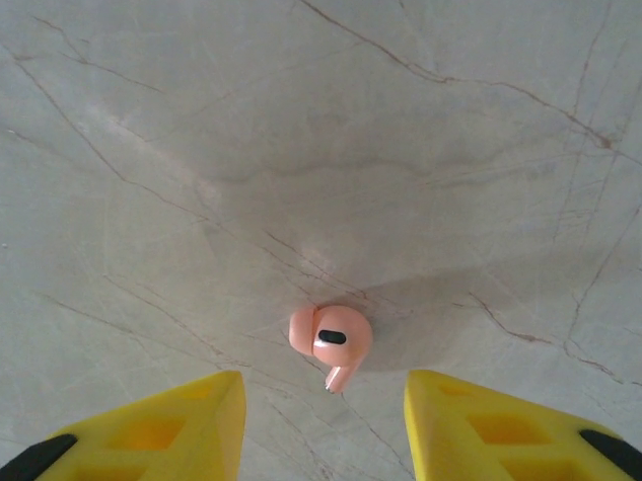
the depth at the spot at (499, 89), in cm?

7.7 cm.

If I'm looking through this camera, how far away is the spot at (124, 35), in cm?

7.7 cm.

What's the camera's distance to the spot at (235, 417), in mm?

85 mm.

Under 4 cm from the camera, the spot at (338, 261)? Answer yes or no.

No.

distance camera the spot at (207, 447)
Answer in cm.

6.6 cm.

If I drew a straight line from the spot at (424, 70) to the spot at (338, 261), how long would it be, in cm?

4.7 cm.

